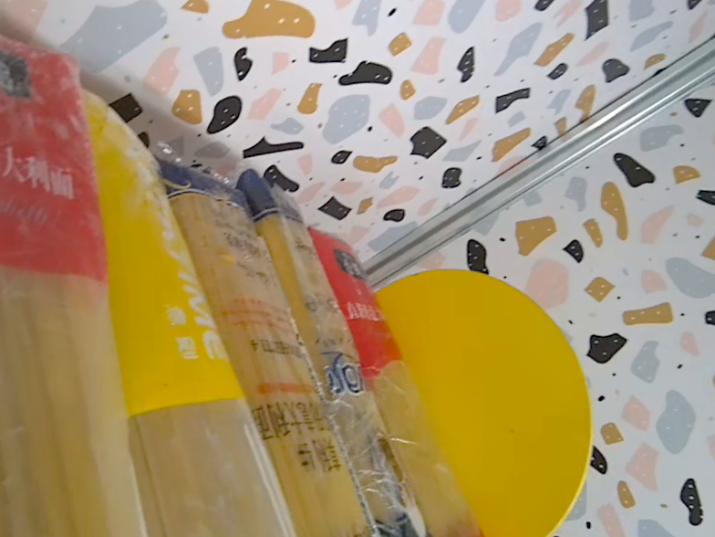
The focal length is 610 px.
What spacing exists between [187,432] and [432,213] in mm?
655

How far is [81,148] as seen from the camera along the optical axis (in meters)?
0.193

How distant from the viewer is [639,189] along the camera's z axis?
2.574 ft

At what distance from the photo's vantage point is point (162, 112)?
18.93 inches

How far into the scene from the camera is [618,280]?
77.6 cm

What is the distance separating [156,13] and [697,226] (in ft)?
2.083

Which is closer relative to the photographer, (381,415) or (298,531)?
(298,531)

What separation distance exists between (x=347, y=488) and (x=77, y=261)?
163 millimetres

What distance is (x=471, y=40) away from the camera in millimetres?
584

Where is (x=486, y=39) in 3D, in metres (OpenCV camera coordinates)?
(0.115, -0.200, 0.591)

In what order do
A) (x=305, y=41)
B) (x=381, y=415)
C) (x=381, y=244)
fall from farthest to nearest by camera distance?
(x=381, y=244)
(x=305, y=41)
(x=381, y=415)

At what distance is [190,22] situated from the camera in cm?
42.4

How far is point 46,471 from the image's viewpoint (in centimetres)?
13.4

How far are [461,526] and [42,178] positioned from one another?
298 mm

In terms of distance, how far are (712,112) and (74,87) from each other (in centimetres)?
76.2

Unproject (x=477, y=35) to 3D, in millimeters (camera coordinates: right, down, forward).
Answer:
(105, -201, 581)

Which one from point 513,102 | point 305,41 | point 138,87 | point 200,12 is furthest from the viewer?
point 513,102

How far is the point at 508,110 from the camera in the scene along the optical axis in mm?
711

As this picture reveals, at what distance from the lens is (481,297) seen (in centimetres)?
46.6

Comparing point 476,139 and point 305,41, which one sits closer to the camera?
point 305,41

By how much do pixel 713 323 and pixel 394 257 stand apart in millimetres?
355

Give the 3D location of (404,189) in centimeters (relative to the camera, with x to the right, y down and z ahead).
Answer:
(5.0, -8.8, 74.9)
